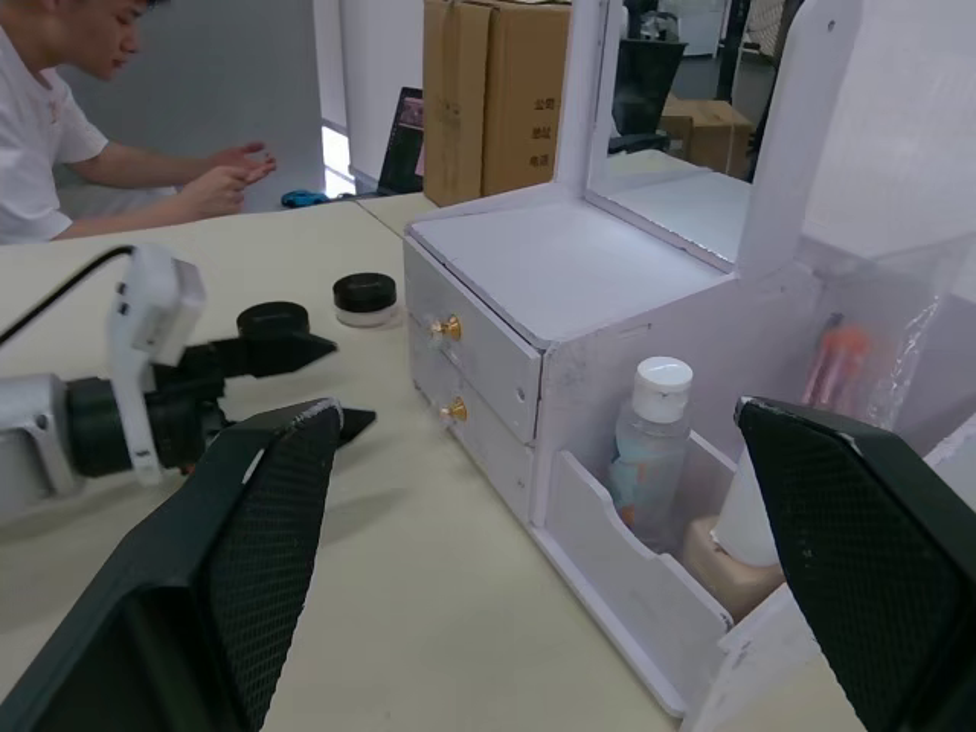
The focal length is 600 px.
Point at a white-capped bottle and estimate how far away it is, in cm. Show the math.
Location: (651, 426)
Edges: (617, 450), (684, 457)
Size in the image = √((684 - 617)² + (457 - 450)²) = 67 px
True size ≈ 2.8 cm
Distance = focal length × true size / size in the image = 600 × 2.8 / 67 = 25.1 cm
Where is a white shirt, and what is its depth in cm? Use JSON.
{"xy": [46, 130], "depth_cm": 89.2}
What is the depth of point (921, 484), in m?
0.069
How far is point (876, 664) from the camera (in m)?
0.069
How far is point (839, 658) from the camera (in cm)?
7.6
